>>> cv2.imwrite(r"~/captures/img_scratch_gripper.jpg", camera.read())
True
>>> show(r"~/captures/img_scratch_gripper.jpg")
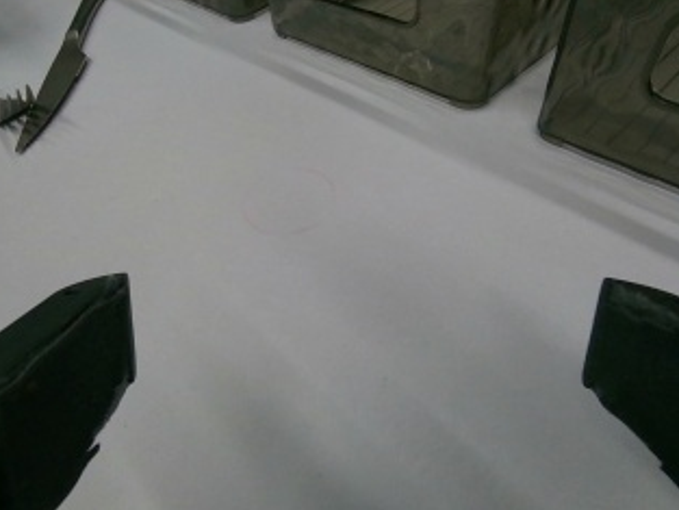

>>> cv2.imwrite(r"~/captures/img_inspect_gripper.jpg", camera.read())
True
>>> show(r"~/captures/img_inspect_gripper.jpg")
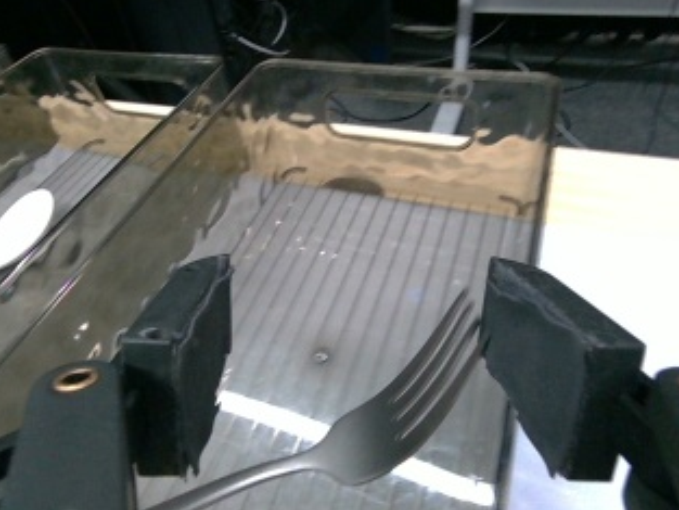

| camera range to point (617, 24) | 62.8 inches |
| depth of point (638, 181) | 11.1 inches |
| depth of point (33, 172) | 13.2 inches |
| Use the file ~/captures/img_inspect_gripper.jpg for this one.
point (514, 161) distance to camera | 10.1 inches |
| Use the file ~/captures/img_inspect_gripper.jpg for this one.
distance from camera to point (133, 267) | 7.7 inches |
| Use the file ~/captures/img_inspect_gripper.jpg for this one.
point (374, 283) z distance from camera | 9.6 inches |
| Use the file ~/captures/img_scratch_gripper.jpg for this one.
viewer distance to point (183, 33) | 12.1 inches |
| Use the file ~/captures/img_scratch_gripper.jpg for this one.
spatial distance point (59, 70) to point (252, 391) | 10.3 inches |
